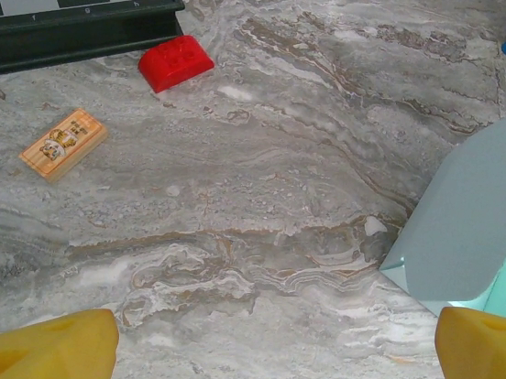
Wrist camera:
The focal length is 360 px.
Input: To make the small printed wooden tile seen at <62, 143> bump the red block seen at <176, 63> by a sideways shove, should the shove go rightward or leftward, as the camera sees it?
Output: rightward
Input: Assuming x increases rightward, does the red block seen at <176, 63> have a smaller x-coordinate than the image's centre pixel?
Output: yes
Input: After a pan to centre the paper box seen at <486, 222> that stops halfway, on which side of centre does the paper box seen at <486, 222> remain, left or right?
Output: right
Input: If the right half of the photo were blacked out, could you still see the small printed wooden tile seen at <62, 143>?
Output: yes
